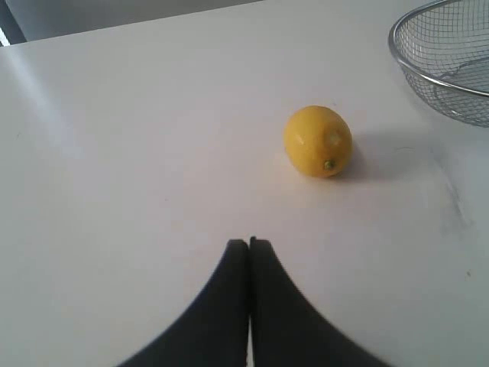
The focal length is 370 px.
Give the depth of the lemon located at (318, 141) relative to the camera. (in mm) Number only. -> 282
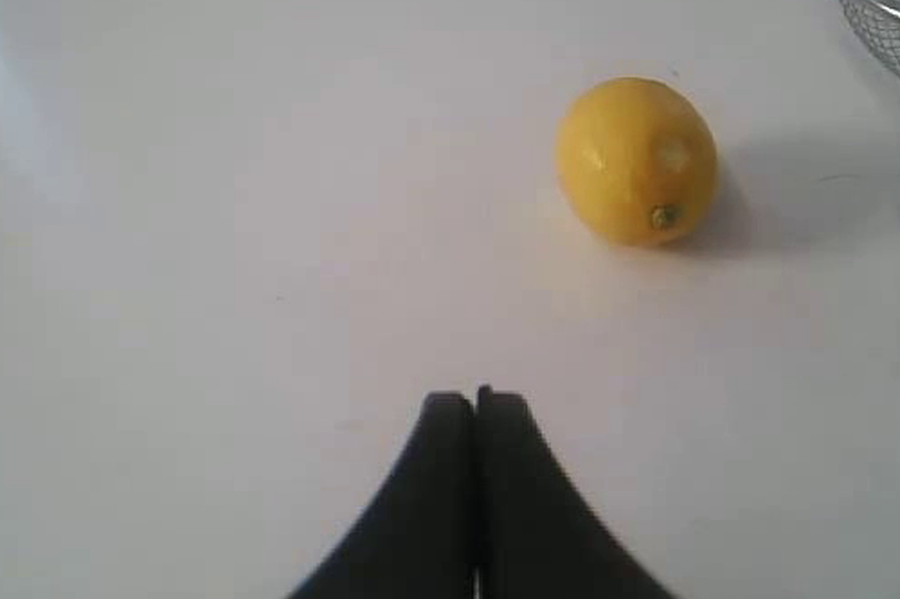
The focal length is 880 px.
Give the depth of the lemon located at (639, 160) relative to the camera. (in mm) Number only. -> 282
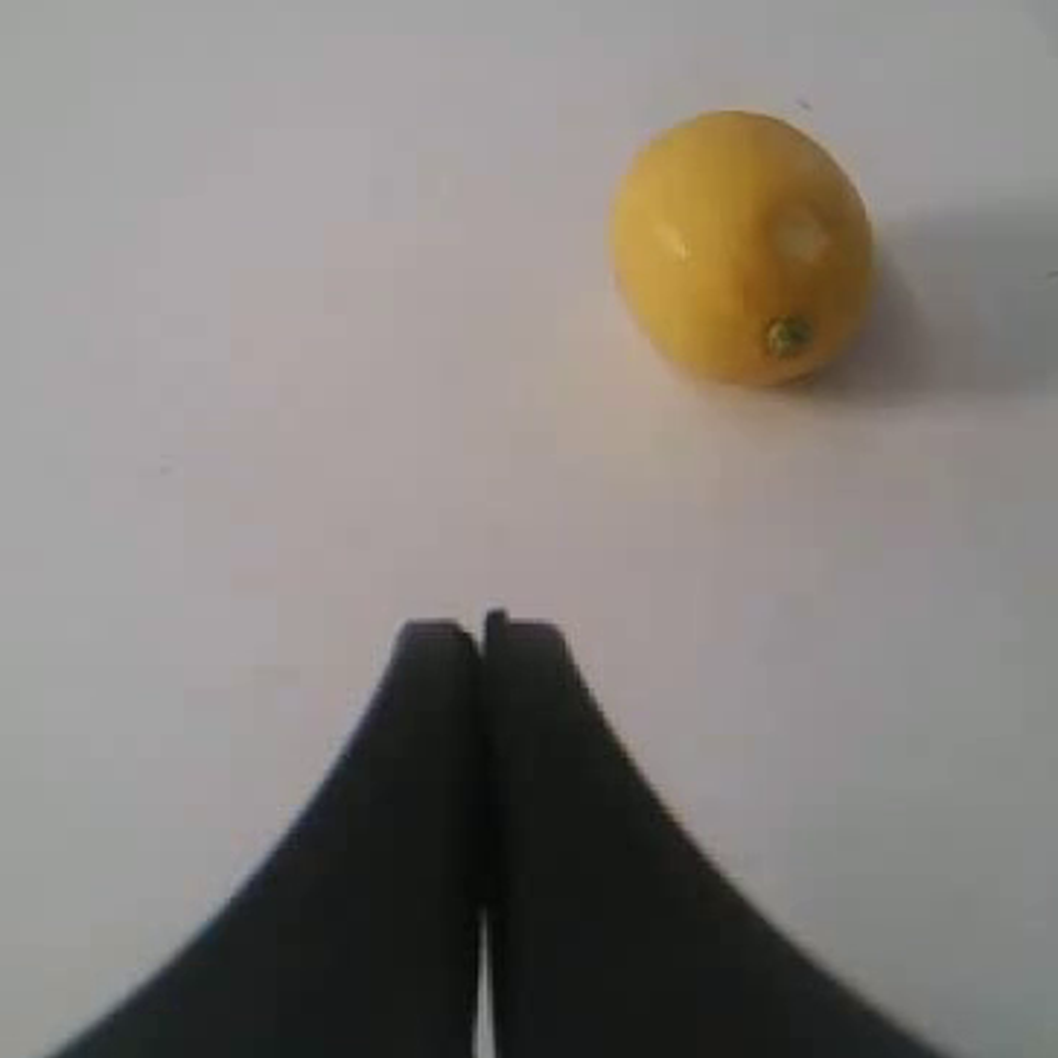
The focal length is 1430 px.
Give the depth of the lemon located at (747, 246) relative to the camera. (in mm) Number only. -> 282
